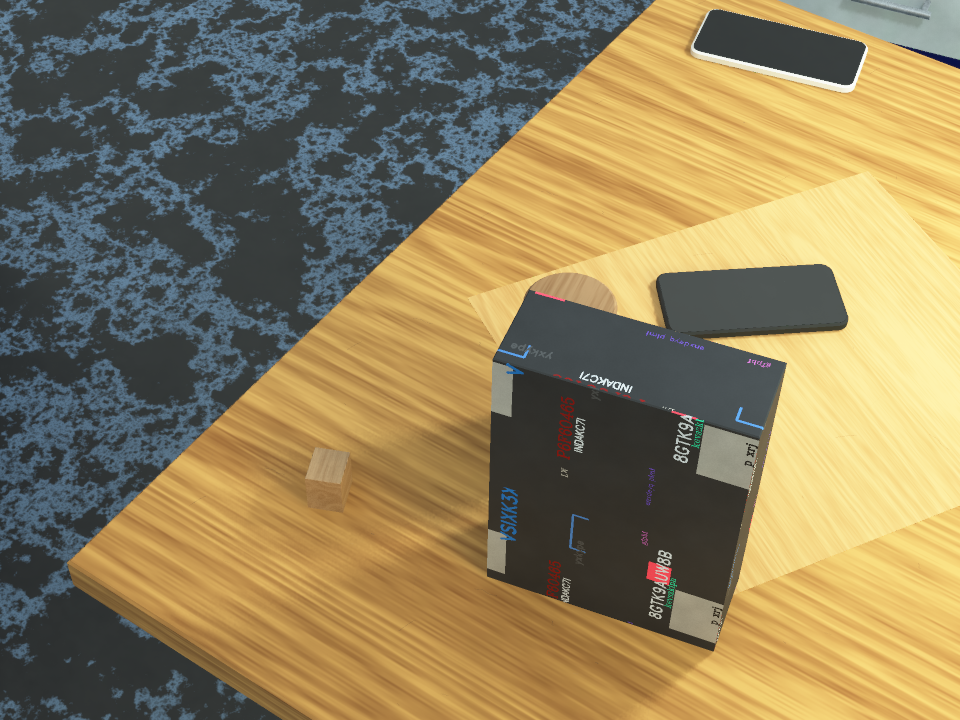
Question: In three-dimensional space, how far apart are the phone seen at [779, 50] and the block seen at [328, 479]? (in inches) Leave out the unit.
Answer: 25.2

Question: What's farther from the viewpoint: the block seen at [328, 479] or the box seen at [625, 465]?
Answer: block

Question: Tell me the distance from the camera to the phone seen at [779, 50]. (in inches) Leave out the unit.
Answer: 58.0

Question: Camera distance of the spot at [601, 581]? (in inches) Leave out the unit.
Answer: 41.1

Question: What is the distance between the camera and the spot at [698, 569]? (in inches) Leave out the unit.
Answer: 39.2

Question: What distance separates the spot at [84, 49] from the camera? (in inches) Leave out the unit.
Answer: 99.2

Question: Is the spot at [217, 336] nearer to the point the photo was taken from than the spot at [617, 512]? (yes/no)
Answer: no

